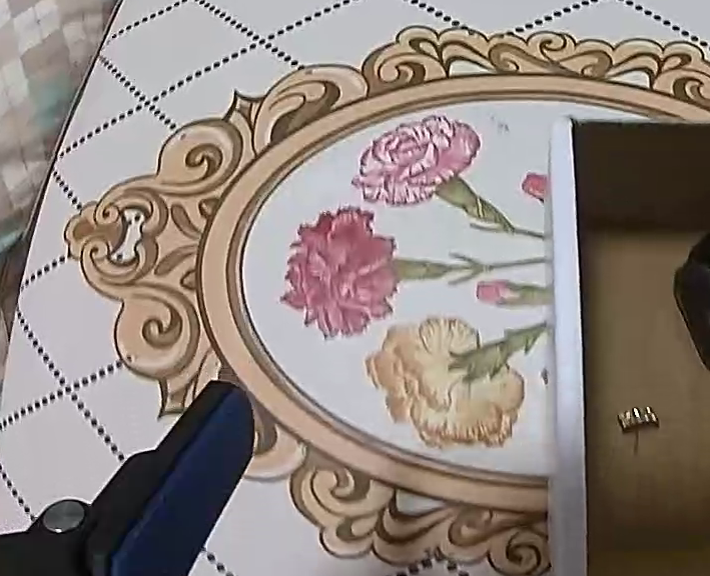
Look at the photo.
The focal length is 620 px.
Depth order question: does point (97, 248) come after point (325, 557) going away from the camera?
yep
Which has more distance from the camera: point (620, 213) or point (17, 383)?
point (17, 383)
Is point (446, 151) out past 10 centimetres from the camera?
yep
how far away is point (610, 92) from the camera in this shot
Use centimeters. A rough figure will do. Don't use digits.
twenty-two centimetres
